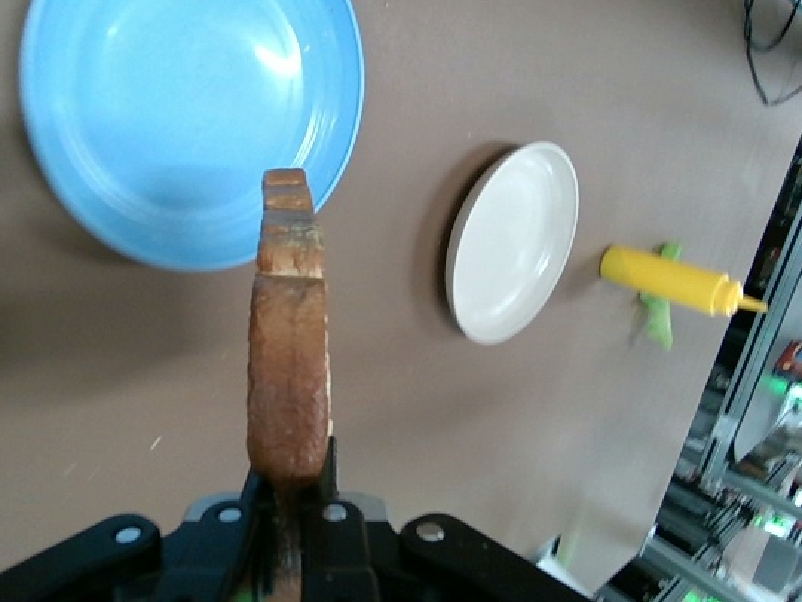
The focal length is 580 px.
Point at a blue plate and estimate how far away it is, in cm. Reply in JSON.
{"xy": [193, 48], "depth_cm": 31.3}
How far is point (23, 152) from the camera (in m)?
0.281
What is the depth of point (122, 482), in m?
0.377
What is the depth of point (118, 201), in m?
0.306
